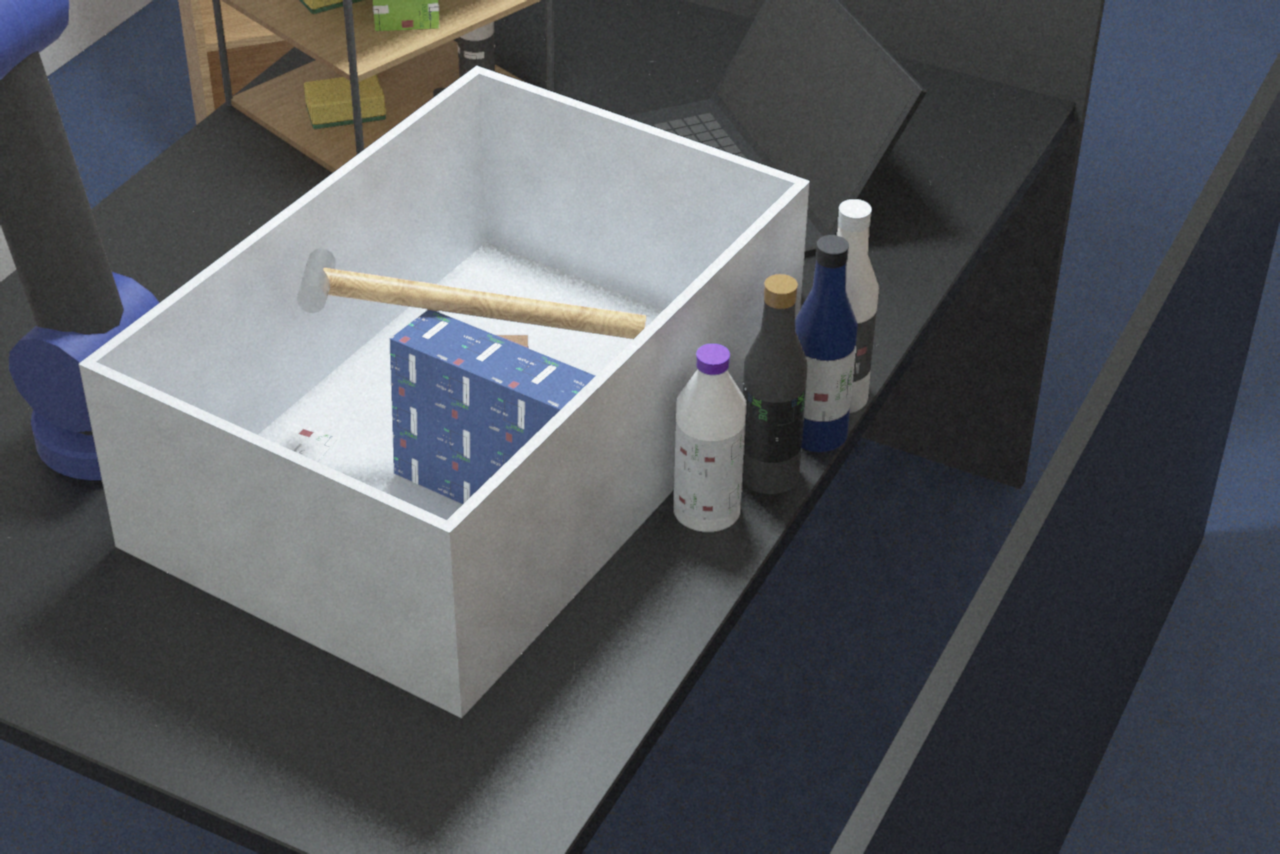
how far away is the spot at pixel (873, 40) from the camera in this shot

Around 2.40 metres.

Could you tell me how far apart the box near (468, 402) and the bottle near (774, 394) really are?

Best guess: 0.29 metres.

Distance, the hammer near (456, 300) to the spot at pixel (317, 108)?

About 0.62 metres, straight-line.

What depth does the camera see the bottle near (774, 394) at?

Close to 2.03 metres.

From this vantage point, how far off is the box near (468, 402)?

Somewhere near 2.00 metres.

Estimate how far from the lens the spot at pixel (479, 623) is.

It's about 1.85 metres away.

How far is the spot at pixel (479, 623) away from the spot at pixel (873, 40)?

About 0.91 metres.

